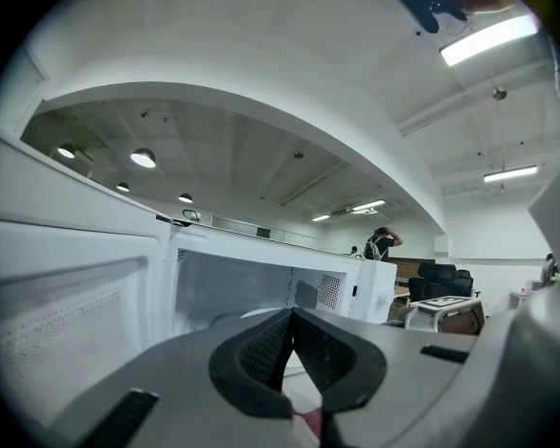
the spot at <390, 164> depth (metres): 1.6
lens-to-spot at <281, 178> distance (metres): 4.1
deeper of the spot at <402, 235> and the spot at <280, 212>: spot at <280, 212>
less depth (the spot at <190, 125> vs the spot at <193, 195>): spot at <190, 125>
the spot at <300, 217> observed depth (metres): 5.8
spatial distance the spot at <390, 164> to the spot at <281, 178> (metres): 2.9
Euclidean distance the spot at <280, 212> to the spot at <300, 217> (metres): 0.8
